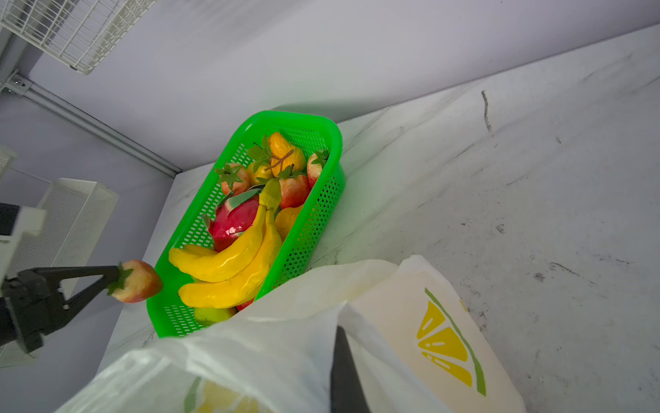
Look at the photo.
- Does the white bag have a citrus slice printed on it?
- Yes, a yellow citrus slice is printed on the white bag.
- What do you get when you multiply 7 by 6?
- Multiplying 7 by 6 gives 42.
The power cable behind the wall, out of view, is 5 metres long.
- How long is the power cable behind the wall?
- The power cable behind the wall is 5 metres long.
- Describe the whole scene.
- A green plastic basket of colourful fruit, including bananas, sits on a white marble-patterned surface by a pale wall. A black gripper on the left holds a reddish-yellow fruit, and a white bag with a citrus print is in the foreground. White wire baskets can be seen along the left side.
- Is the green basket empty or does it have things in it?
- It has things in it
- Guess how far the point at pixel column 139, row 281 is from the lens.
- 14.2 inches
